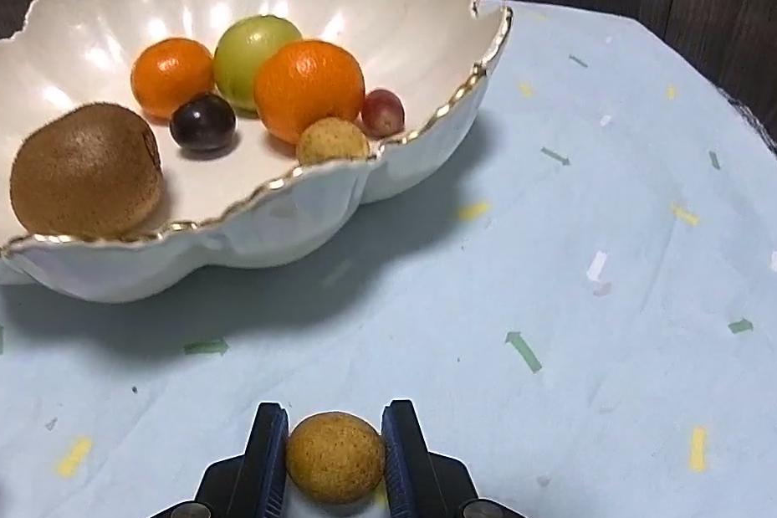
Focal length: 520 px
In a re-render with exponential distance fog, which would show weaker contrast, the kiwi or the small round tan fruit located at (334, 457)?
The kiwi.
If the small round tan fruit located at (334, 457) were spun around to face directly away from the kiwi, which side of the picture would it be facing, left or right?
Right.
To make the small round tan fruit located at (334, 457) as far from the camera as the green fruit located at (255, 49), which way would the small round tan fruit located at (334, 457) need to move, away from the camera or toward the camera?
Away from the camera.
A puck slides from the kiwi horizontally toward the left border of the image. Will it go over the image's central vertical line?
No.
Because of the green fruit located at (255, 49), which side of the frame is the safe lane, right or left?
Right.
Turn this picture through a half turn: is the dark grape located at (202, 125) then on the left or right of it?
Right.
